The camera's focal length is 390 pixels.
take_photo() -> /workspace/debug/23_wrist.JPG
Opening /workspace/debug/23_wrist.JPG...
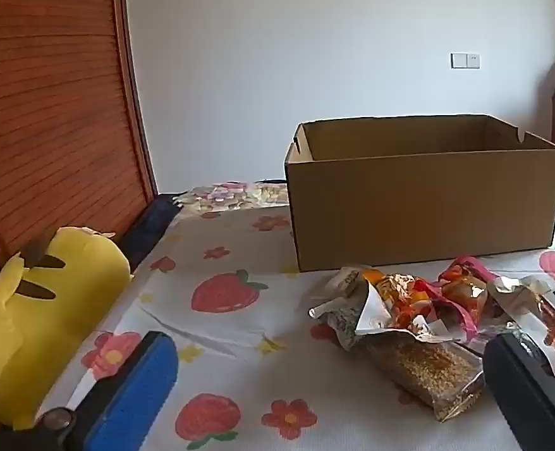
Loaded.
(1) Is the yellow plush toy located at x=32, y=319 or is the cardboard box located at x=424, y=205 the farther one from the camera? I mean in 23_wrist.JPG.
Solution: The yellow plush toy.
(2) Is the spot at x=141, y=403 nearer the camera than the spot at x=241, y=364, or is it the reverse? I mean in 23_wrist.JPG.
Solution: The spot at x=141, y=403.
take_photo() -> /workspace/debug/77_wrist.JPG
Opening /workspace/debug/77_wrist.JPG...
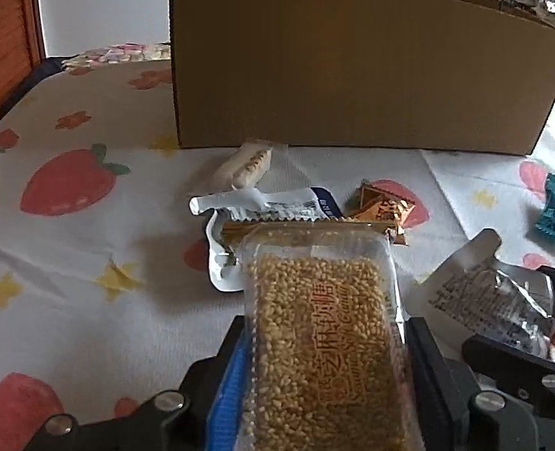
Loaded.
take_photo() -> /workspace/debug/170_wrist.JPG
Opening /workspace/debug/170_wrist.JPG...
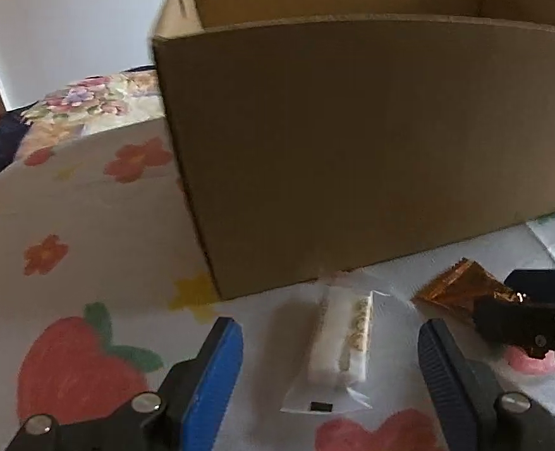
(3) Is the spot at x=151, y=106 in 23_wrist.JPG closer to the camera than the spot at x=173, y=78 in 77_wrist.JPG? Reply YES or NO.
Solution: NO.
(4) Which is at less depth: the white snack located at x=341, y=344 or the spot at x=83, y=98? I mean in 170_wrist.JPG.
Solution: The white snack located at x=341, y=344.
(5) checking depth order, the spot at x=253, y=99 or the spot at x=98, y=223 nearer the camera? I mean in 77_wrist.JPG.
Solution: The spot at x=98, y=223.
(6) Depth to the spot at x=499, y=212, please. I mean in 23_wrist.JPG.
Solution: 35.6cm.
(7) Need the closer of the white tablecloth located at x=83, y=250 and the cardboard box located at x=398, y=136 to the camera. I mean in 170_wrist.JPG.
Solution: The cardboard box.
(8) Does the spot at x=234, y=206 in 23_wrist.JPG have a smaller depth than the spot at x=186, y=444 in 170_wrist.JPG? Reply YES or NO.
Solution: NO.
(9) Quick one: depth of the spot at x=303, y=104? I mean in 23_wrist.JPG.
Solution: 199.4cm.
